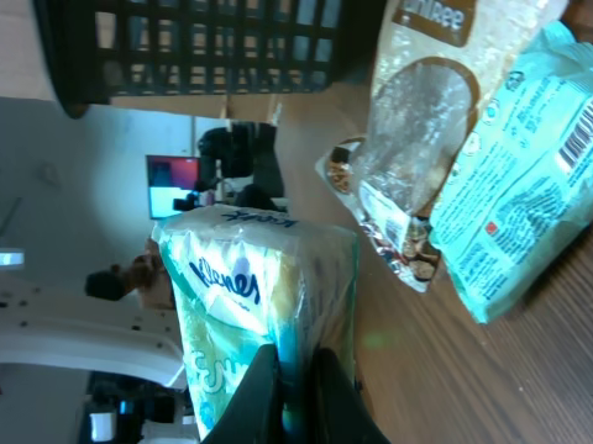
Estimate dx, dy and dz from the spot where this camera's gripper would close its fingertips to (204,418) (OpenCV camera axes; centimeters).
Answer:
(-3.1, 2.7, 3.0)

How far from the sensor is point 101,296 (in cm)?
37.4

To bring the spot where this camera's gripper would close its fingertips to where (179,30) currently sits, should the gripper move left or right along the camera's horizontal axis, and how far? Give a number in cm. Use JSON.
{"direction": "left", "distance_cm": 9.9}

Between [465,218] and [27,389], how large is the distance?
5.81m

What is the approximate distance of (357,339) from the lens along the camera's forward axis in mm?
418

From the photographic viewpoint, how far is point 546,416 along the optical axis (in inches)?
7.35

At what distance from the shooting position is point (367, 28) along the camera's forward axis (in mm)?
374

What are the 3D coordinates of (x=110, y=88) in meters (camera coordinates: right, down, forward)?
(-0.161, -0.117, 0.351)

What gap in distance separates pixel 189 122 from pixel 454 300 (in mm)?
4705

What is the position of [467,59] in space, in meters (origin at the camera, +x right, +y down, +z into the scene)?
(0.096, -0.091, 0.219)

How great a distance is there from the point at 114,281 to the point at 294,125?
1.467 feet

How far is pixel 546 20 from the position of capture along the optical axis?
0.18 metres

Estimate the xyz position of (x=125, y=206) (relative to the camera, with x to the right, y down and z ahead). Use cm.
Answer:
(-196.9, -18.0, 467.3)

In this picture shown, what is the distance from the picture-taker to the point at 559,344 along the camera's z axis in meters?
0.18

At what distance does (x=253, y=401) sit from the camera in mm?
67

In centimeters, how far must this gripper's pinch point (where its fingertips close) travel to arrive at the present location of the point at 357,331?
33.9

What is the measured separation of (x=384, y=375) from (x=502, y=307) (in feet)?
0.62

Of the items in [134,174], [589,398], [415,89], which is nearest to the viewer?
[589,398]

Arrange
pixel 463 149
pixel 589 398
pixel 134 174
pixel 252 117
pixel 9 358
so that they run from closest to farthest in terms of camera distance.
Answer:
pixel 589 398, pixel 463 149, pixel 9 358, pixel 252 117, pixel 134 174

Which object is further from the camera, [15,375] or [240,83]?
[15,375]

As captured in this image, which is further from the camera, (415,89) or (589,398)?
(415,89)

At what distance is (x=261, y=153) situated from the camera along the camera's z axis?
3.77 metres

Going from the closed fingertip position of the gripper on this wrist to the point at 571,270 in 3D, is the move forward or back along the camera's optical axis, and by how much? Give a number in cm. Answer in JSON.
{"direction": "forward", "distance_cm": 8.0}

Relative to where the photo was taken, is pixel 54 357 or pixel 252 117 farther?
pixel 252 117

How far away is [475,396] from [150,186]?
3.15 metres

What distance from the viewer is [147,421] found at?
1354mm

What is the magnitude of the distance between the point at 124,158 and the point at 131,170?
15.5cm
